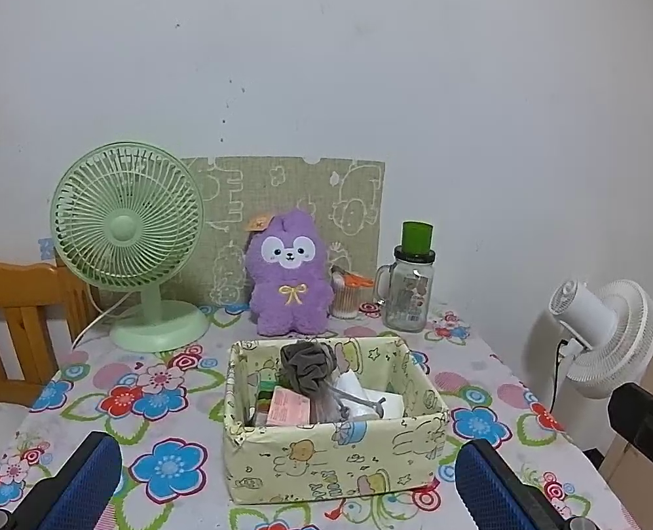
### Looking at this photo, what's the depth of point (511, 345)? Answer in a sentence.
The depth of point (511, 345) is 93.2 centimetres.

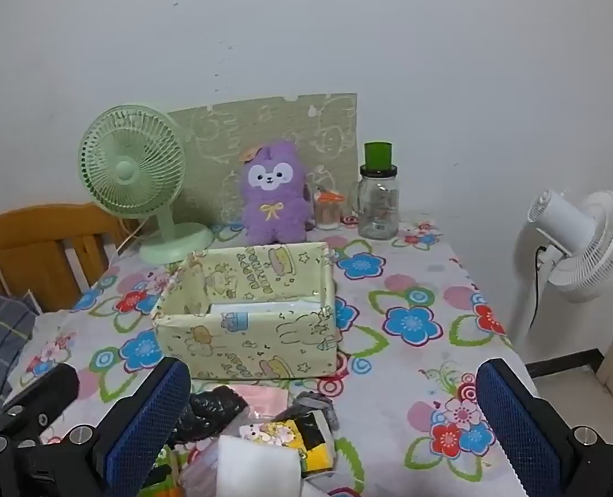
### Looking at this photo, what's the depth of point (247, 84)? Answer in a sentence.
The depth of point (247, 84) is 67.9 centimetres.

